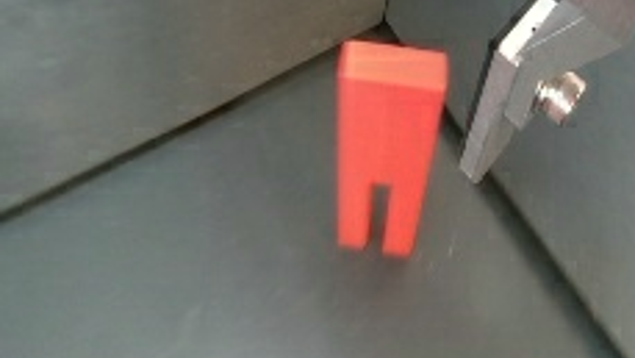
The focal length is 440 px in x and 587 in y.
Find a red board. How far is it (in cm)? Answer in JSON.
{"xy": [389, 98], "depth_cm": 16.7}
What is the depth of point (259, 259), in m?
0.237
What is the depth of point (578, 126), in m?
0.229
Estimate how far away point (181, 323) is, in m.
0.219
